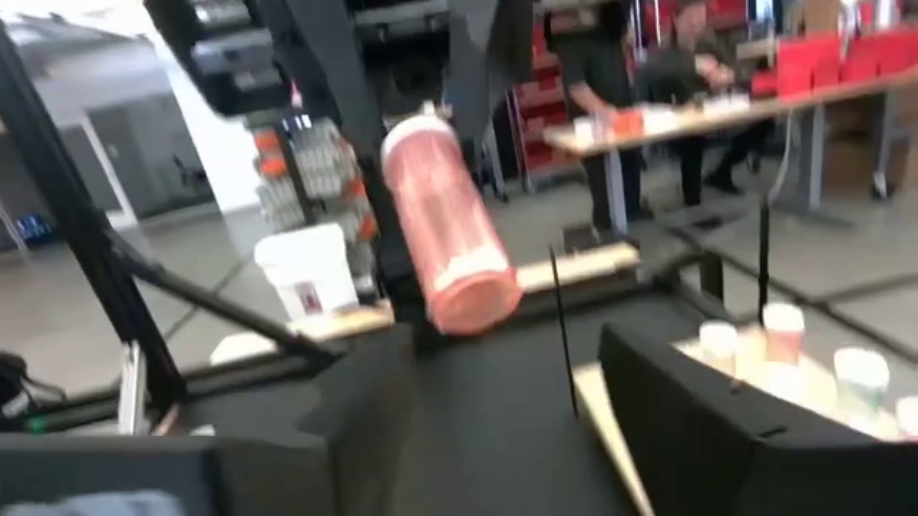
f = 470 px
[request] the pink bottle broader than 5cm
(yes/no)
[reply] No
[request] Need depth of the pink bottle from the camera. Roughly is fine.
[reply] That's 11cm.
